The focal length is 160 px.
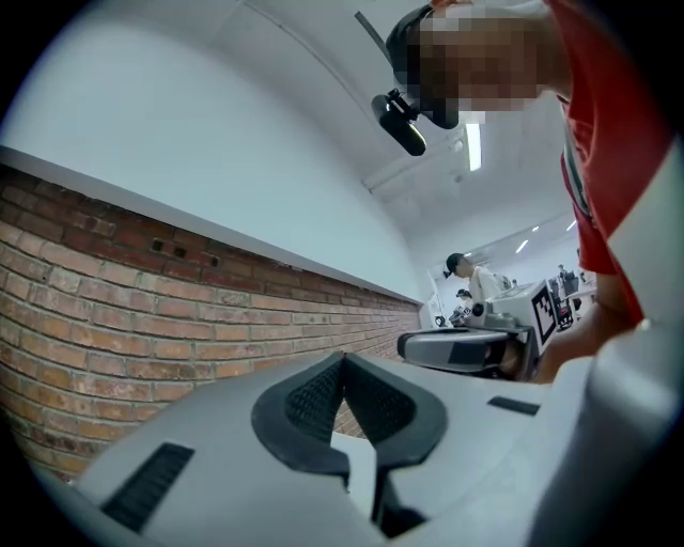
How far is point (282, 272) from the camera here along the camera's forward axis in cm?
72.3

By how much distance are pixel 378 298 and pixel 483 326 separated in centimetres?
139.3

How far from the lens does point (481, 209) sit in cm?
252.9

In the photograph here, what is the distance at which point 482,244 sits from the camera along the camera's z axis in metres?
2.51

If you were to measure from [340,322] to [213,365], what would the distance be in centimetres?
68.6

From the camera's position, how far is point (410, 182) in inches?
91.34

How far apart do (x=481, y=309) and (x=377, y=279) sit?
110.6 centimetres

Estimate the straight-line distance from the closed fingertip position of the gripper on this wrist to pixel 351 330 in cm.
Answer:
95.1

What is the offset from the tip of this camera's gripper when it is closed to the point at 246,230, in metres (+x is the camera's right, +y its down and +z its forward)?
(-0.325, -0.199, 0.368)

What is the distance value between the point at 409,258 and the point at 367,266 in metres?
2.16

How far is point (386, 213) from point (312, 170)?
1.79 m

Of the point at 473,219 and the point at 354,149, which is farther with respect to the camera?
the point at 473,219

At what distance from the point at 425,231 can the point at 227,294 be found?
3.57m

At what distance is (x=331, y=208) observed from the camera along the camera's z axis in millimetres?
1020

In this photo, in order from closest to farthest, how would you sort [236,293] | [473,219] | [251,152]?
[236,293] → [251,152] → [473,219]

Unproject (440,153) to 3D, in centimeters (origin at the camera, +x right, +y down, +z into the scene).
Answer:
(118.6, -147.0, 151.2)

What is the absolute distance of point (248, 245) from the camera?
530 mm

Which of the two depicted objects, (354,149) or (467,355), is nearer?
(467,355)

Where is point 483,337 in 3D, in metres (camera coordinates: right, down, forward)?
(0.119, 0.053, 0.106)

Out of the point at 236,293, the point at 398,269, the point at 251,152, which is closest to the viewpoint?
the point at 236,293

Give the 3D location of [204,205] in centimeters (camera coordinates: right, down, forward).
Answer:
(-41.0, -20.5, 37.4)

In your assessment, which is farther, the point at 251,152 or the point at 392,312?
the point at 392,312

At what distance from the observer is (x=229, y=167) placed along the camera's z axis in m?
0.47

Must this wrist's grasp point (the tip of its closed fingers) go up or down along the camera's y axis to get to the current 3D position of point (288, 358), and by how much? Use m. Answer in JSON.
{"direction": "down", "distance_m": 0.291}

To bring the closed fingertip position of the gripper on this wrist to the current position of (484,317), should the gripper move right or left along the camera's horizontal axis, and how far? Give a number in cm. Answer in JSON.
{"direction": "right", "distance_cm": 16.1}

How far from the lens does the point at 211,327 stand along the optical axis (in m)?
0.42

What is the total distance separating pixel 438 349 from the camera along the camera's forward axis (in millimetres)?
116
